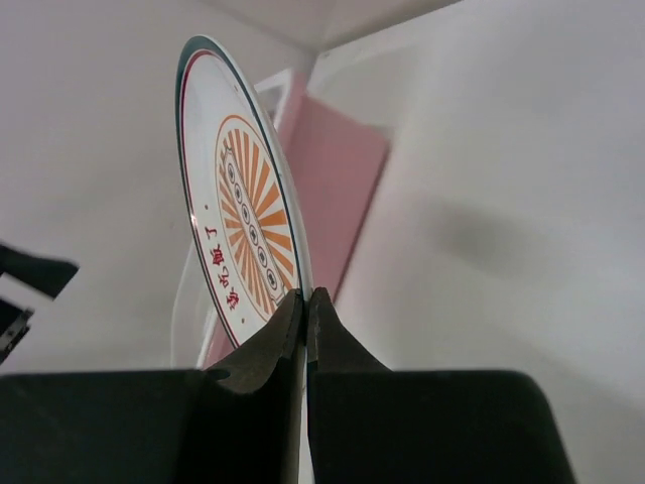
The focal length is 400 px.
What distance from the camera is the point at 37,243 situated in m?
0.794

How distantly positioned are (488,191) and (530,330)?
4.74 inches

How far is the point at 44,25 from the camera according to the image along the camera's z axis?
27.34 inches

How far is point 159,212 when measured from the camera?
0.858 meters

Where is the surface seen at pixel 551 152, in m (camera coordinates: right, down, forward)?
(0.164, -0.067, 0.285)

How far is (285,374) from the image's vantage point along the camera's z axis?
0.074m

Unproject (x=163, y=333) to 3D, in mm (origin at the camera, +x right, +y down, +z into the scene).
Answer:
(-383, 210, 945)

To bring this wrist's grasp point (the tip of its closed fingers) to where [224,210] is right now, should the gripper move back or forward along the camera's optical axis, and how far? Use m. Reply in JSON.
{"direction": "forward", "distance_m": 0.068}

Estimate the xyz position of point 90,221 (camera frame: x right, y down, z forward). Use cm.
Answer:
(-48.3, -4.9, 81.5)

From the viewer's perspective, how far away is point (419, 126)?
1.446 ft

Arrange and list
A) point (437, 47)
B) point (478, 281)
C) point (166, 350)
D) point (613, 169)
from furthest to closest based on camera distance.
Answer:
point (166, 350), point (437, 47), point (478, 281), point (613, 169)

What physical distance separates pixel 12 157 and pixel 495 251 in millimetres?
850

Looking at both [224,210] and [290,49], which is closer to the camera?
[224,210]

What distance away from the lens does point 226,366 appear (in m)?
0.078

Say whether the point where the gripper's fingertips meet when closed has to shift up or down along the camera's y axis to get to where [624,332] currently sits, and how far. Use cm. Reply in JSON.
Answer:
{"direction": "down", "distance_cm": 2.9}

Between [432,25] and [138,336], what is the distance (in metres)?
0.866

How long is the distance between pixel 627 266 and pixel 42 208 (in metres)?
0.919

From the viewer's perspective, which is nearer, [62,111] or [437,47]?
[437,47]

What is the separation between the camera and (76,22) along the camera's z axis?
708mm

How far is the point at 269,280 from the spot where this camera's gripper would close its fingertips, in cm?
4.2

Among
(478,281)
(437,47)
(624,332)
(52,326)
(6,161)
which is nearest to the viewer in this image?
(624,332)

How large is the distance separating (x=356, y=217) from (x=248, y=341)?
1.278 ft

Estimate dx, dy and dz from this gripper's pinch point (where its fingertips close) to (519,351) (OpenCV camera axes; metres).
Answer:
(0.138, 0.053, 0.119)

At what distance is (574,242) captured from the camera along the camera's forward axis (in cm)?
25.3

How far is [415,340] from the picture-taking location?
1.180 feet

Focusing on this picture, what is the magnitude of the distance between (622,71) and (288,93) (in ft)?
0.871

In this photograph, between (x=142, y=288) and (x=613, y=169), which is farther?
(x=142, y=288)
